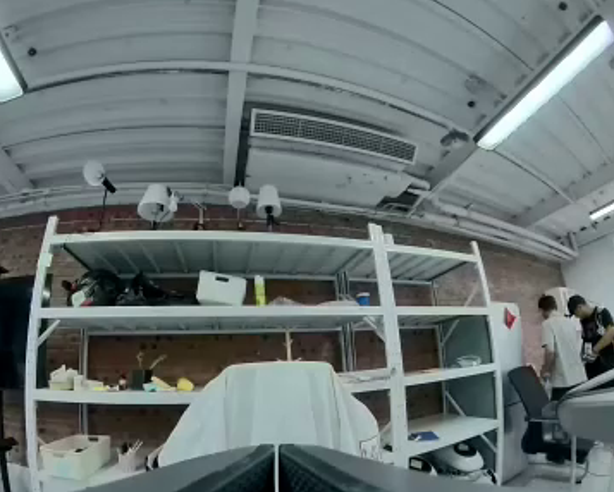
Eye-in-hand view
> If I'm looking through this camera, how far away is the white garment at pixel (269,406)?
Roughly 0.45 m
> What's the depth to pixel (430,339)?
Roughly 2.23 m
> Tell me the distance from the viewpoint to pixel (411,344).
Roughly 2.15 m
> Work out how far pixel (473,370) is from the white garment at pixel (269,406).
Roughly 1.69 m
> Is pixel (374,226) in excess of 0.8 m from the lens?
Yes
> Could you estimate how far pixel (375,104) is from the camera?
Roughly 1.91 m
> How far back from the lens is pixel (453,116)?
Roughly 1.98 m
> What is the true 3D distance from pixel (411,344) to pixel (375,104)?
Roughly 1.96 m
